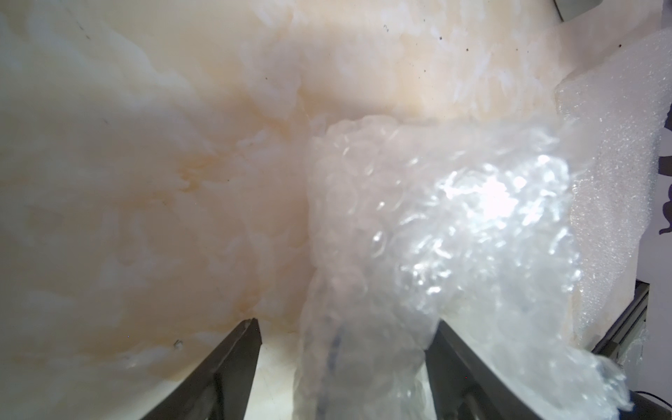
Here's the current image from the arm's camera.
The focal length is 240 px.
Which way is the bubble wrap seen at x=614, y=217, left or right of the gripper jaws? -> Right, no doubt.
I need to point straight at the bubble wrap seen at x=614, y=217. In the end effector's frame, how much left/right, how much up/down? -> Go 385mm right and 75mm down.
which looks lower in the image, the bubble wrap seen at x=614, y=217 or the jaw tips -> The jaw tips are lower in the image.
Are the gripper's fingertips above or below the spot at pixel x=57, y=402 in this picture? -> The gripper's fingertips appear above the spot at pixel x=57, y=402 in the picture.
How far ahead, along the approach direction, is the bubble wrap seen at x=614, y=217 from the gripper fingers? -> About 218mm, forward only.
